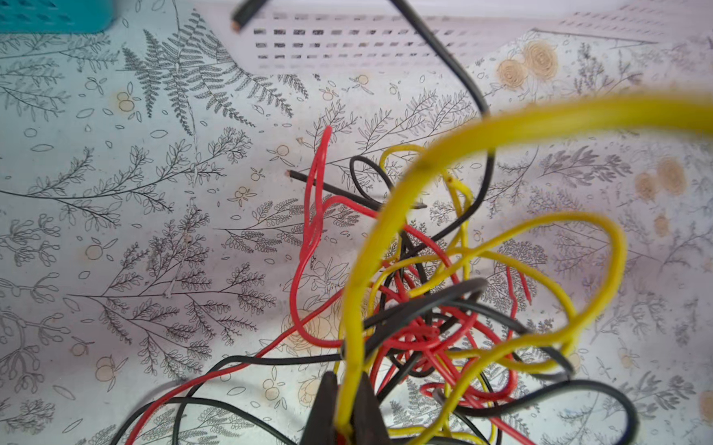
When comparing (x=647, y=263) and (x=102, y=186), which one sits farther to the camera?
(x=647, y=263)

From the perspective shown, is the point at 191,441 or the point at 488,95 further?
the point at 488,95

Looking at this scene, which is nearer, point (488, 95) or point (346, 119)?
point (346, 119)

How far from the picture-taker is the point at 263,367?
0.179m

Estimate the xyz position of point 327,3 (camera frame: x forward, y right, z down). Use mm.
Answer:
(111, -12, -82)

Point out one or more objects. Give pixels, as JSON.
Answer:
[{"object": "yellow strand", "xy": [516, 121]}]

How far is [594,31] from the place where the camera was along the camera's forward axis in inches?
11.14

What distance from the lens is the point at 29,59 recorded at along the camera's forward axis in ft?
0.561

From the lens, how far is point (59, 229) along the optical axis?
0.162 metres

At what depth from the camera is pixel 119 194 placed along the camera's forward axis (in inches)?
6.80

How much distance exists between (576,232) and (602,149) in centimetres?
8.8

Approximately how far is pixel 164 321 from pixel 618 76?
46.4 cm

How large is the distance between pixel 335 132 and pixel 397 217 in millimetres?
170

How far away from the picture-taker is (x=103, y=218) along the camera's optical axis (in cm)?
16.8

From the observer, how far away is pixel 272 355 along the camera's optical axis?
18.2cm

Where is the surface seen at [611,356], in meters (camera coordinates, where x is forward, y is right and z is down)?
(0.248, 0.226, 0.111)

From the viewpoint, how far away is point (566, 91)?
280 mm

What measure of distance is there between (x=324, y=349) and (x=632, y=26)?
1.296ft
